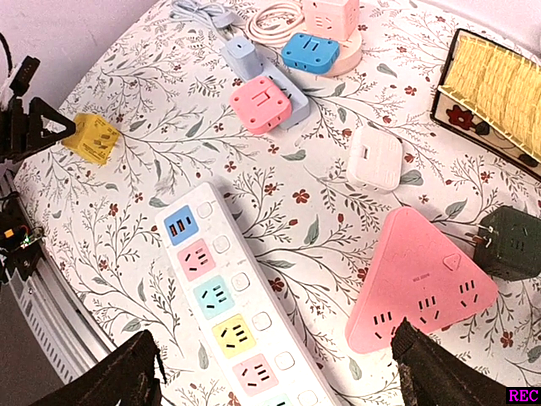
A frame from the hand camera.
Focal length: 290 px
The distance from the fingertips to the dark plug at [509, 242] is 23 cm.
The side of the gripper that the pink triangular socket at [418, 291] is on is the right.
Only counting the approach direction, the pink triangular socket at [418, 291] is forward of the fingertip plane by 10 cm.
